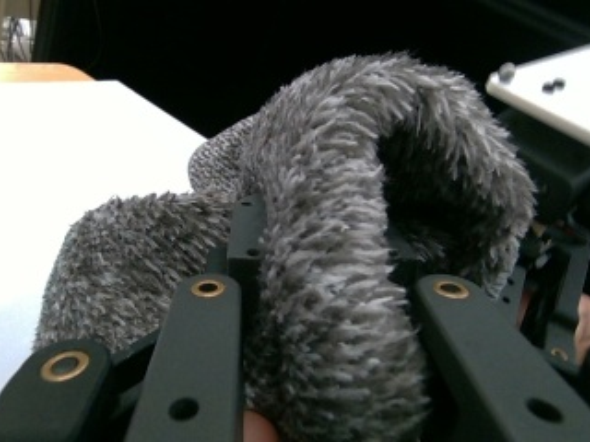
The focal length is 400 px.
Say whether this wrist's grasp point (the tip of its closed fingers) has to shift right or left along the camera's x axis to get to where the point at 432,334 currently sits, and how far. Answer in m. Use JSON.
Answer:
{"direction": "right", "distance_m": 0.022}

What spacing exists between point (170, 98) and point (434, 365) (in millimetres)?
1391

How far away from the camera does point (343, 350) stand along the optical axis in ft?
0.215

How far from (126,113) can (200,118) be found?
0.850m

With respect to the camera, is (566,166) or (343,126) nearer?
(343,126)

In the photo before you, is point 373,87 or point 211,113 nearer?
point 373,87

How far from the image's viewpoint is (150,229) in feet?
0.388

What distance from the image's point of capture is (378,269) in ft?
0.234

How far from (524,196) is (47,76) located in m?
0.570

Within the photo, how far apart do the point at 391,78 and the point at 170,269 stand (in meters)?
0.077

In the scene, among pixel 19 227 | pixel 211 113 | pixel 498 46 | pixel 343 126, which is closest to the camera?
pixel 343 126

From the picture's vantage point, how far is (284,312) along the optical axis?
0.071 metres

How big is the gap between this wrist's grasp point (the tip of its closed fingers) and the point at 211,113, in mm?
1250

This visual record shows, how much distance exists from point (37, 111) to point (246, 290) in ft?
1.368

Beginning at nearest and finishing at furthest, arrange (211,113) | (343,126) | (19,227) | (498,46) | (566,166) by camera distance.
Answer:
(343,126) < (566,166) < (19,227) < (498,46) < (211,113)

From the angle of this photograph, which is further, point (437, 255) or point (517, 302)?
point (517, 302)

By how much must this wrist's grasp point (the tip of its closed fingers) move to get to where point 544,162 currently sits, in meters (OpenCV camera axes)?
(0.088, -0.028, 0.035)

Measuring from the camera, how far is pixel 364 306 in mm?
68

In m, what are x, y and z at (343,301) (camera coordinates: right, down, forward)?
(0.008, 0.013, 0.068)

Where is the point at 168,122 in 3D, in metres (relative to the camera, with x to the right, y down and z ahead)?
(-0.168, -0.131, 0.519)

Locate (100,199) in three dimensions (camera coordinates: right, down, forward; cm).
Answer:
(-16.5, -1.8, 32.7)

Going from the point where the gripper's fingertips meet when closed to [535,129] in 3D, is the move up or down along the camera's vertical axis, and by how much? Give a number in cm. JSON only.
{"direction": "up", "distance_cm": 4.2}

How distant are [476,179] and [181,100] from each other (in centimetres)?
133.9

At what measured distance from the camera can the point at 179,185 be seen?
1.333 feet

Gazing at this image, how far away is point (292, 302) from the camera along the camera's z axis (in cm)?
7.0

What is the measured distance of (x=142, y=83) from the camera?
4.351ft

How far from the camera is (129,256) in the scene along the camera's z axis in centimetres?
11.5
